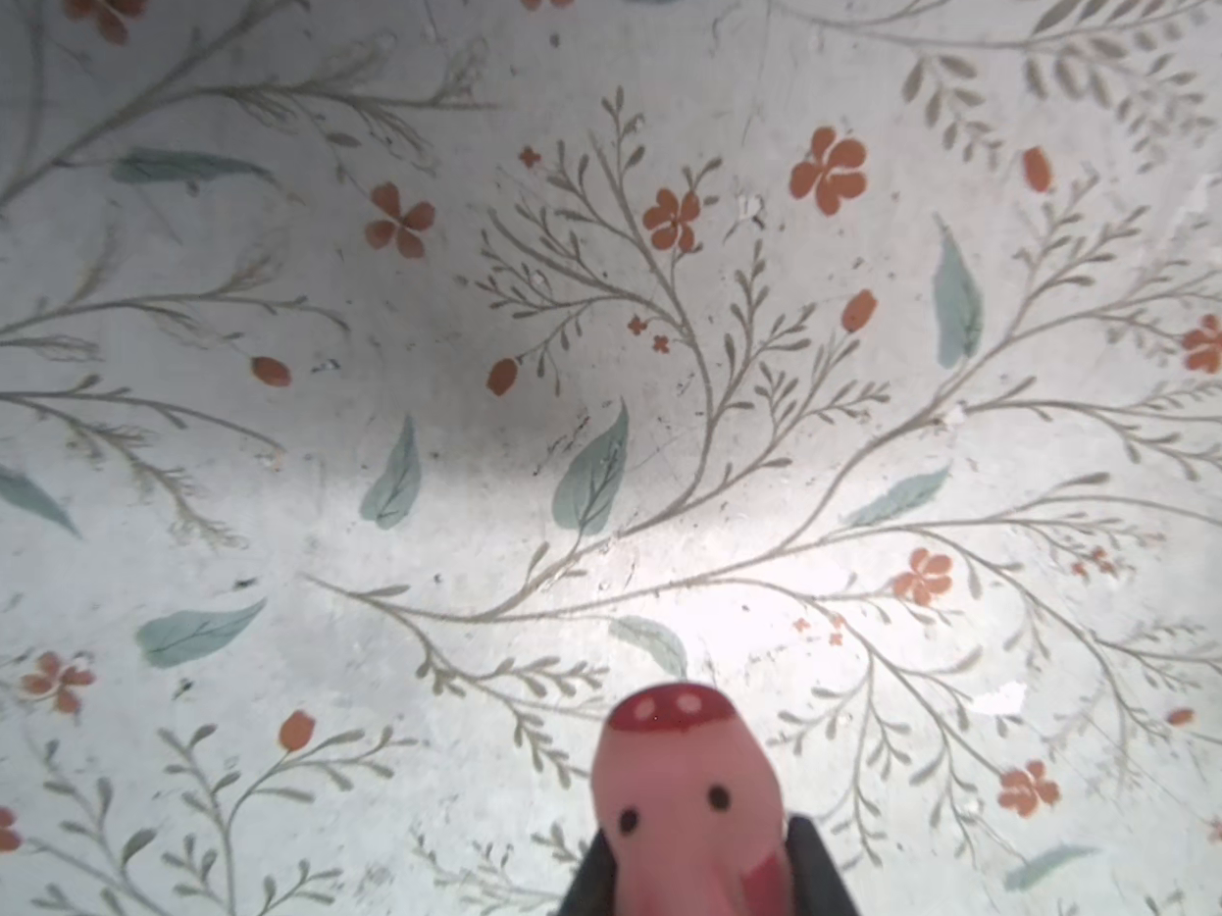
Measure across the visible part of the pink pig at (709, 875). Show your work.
Actual size ≈ 2.2 cm
Endpoints: (616, 887), (789, 866)
Apparent size = √((789 − 616)² + (887 − 866)²) = 174 px
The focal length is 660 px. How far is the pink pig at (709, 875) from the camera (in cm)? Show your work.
Distance from the camera = focal length × actual size / apparent size = 660 × 2.2 / 174 = 8.3 cm
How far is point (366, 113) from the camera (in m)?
0.13
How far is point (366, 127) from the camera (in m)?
0.14
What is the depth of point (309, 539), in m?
0.15
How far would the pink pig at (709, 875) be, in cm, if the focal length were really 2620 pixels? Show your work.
Distance from the camera = focal length × actual size / apparent size = 2620 × 2.2 / 174 = 33.1 cm
